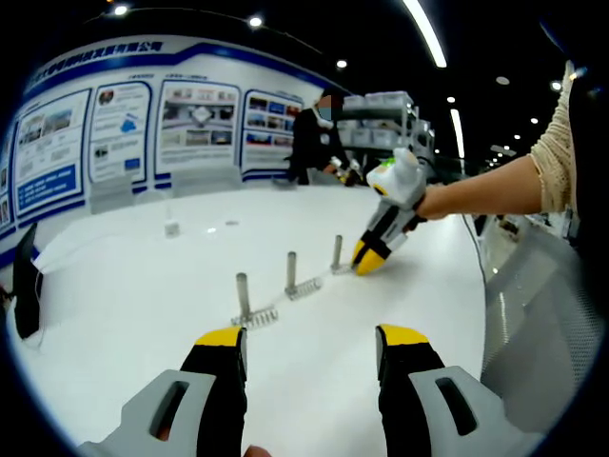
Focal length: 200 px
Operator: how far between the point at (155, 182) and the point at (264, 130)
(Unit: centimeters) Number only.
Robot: 143.5
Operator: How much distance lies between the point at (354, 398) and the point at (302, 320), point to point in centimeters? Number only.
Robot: 11.1
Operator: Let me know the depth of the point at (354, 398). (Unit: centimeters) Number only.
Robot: 12.3
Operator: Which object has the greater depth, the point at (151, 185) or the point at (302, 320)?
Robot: point at (151, 185)
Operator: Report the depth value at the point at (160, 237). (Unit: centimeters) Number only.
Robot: 39.7
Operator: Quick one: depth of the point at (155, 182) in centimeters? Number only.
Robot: 155.8
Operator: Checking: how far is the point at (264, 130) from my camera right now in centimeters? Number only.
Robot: 226.6
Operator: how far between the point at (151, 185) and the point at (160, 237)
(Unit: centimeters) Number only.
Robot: 172.5
